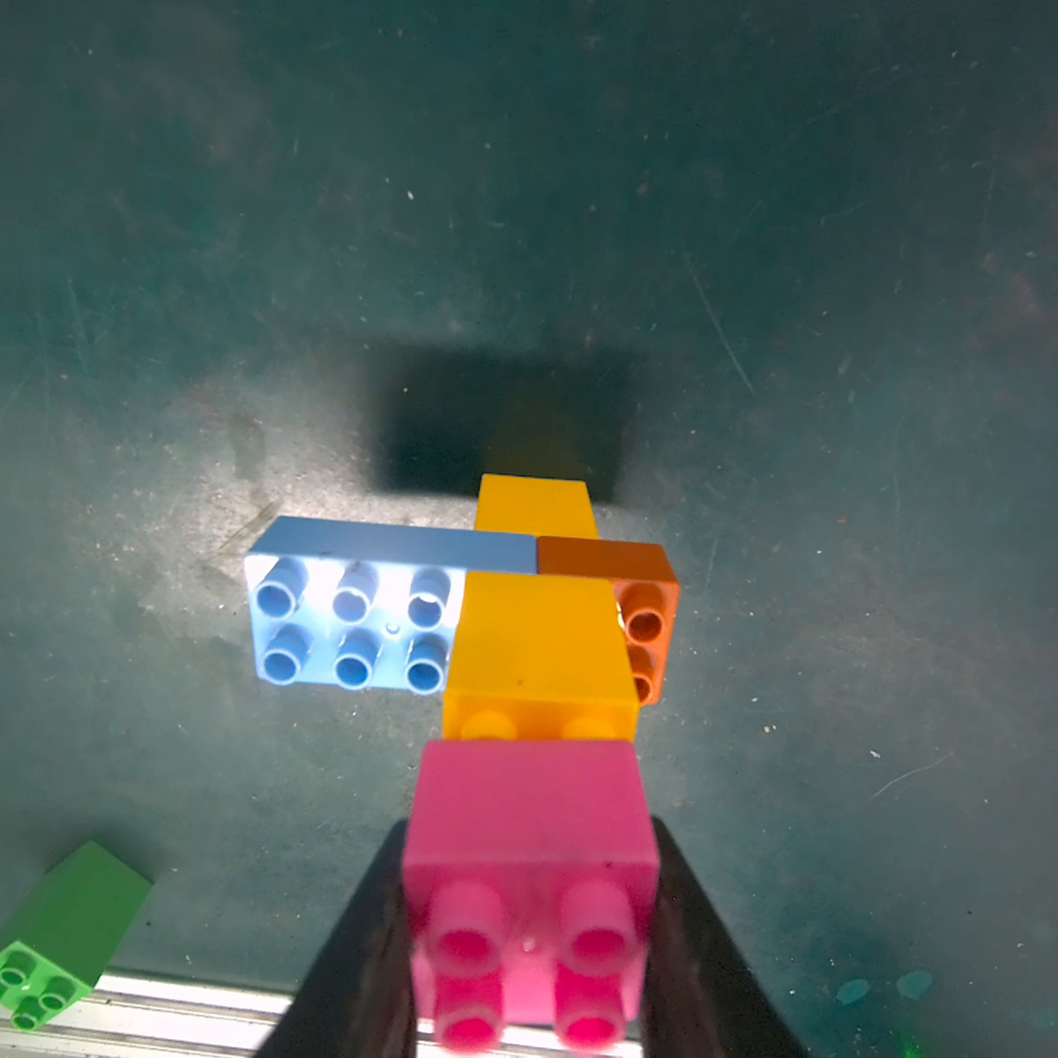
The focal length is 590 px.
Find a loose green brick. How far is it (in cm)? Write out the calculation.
Pixel: (56, 935)
Opposite edges: (18, 909), (103, 972)
Size in pixels = √((103 - 18)² + (972 - 909)²) = 106 px
Real size ≈ 3.9 cm
Depth = focal length × real size / size in pixels = 590 × 3.9 / 106 = 21.7 cm
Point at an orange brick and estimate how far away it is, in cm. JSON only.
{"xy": [647, 622], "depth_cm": 13.2}
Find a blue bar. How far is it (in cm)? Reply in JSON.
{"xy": [354, 622], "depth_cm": 12.7}
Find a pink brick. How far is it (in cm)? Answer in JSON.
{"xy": [532, 825], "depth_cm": 7.6}
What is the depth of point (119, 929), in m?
0.231
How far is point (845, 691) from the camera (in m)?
0.215
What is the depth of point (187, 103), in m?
0.148
